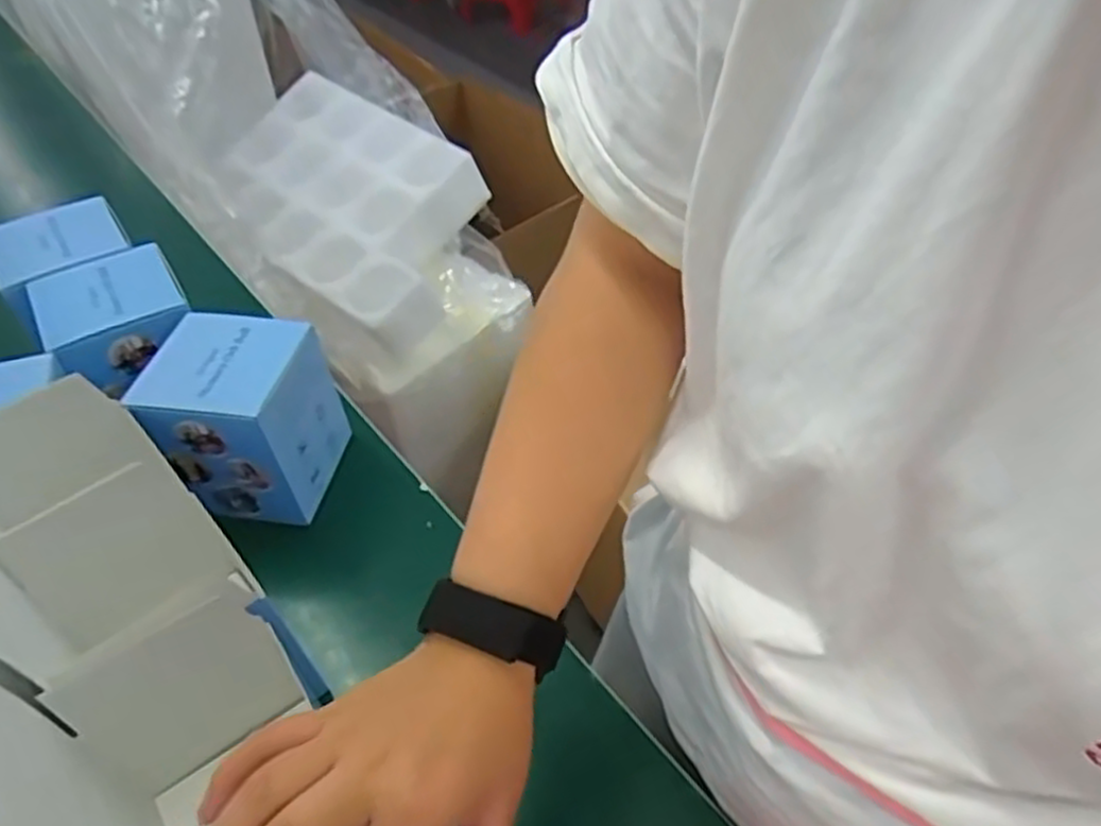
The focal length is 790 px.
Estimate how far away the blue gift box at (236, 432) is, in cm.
61.4
